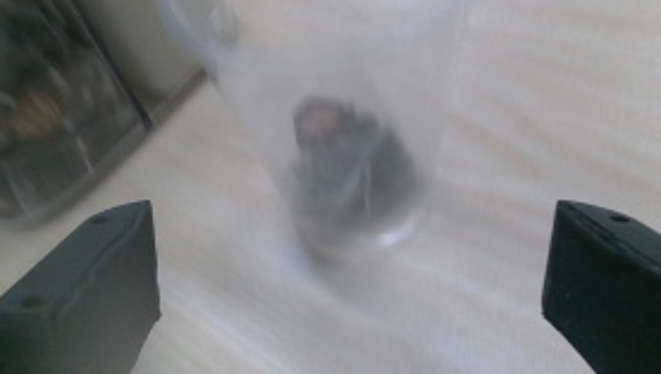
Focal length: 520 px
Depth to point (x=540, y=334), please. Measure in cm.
In this image, the depth of point (x=540, y=334) is roughly 15 cm.
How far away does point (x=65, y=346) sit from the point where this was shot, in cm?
Point (x=65, y=346) appears at a camera distance of 6 cm.
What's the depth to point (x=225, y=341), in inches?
Measured from the camera, point (x=225, y=341) is 6 in away.
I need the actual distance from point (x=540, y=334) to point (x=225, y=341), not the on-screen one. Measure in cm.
Point (x=225, y=341) lies at a distance from point (x=540, y=334) of about 9 cm.
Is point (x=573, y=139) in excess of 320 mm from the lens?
No
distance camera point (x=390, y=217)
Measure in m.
Point (x=390, y=217) sits 0.16 m from the camera.
